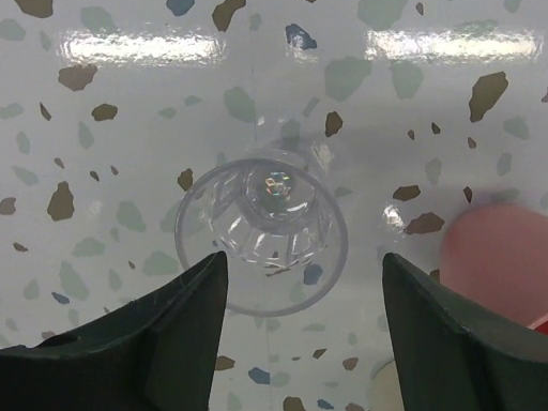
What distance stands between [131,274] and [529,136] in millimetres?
228

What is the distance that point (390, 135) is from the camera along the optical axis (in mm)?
205

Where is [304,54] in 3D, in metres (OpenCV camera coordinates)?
(0.014, -0.071, 0.197)

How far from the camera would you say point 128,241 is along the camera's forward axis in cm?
24.4

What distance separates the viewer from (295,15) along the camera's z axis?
19.2 cm

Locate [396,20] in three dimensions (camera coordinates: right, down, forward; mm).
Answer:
(55, -83, 187)

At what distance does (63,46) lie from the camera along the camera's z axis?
21.1 cm

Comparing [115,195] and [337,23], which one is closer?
[337,23]

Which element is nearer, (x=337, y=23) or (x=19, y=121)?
(x=337, y=23)

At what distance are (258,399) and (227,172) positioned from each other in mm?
154

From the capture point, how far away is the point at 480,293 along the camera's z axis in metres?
0.15

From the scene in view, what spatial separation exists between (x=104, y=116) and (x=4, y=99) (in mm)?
52

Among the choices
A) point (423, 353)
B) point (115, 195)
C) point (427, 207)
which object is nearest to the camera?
point (423, 353)

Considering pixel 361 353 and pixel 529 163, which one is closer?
pixel 529 163

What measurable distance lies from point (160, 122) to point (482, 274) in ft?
0.54

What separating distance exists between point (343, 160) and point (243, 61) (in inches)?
2.66

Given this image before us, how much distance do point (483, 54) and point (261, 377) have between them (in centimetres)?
22.2

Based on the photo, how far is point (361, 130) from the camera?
20.6 centimetres

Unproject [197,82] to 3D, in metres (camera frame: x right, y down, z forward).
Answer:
(-0.037, -0.059, 0.209)

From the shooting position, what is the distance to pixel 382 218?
0.22 m

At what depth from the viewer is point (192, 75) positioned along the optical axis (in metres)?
0.21

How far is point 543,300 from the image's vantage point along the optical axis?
0.391 ft

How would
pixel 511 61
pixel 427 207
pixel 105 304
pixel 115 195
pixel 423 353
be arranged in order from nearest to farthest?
pixel 423 353 < pixel 511 61 < pixel 427 207 < pixel 115 195 < pixel 105 304
